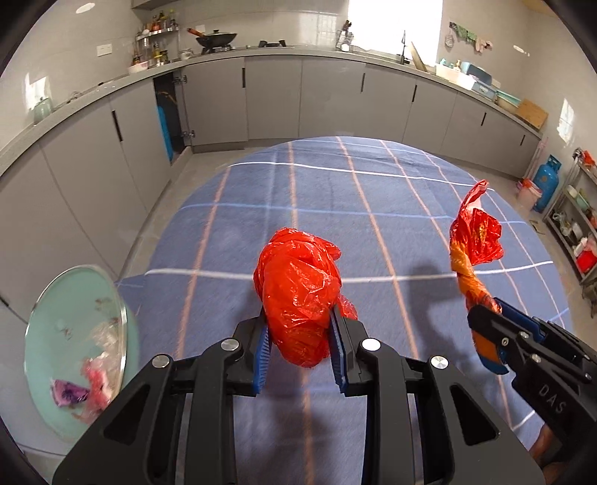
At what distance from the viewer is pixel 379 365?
0.218 feet

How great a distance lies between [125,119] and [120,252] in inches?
23.32

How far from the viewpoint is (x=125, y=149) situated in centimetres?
73.9

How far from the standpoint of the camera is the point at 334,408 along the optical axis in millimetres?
125

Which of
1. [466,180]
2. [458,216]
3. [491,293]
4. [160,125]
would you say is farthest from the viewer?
[160,125]

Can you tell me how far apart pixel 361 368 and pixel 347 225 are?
0.629 ft

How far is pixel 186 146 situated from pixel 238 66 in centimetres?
73.9

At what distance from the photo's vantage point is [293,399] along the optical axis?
128 mm

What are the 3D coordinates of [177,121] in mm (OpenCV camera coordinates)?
(-903, -932, 1368)

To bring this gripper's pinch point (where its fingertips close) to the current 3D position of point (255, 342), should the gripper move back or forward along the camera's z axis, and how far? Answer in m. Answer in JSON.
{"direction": "back", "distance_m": 0.048}

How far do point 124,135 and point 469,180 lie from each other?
1204 mm

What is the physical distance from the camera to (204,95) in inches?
49.66

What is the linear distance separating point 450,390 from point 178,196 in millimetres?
1462

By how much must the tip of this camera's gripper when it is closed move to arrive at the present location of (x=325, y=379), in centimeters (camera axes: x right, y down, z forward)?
(1.9, 5.8, 0.9)

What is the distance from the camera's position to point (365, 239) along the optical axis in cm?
23.6

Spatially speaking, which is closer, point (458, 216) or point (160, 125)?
point (458, 216)

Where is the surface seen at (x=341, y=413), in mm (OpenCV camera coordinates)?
(29, 112, 122)

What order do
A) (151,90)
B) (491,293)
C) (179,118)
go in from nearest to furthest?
(491,293), (151,90), (179,118)

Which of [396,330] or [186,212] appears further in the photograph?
[186,212]

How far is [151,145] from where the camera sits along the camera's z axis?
3.140ft

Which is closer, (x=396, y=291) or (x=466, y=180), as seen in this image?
(x=396, y=291)

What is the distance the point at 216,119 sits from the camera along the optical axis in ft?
4.666

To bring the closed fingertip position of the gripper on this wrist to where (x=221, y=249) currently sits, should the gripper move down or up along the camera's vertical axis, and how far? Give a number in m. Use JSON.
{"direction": "up", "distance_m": 0.031}

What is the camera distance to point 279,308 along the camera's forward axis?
0.094 metres

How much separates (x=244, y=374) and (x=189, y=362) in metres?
0.022

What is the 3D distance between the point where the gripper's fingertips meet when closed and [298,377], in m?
0.056

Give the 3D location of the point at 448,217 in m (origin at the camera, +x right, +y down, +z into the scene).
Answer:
(0.210, -0.040, 0.272)
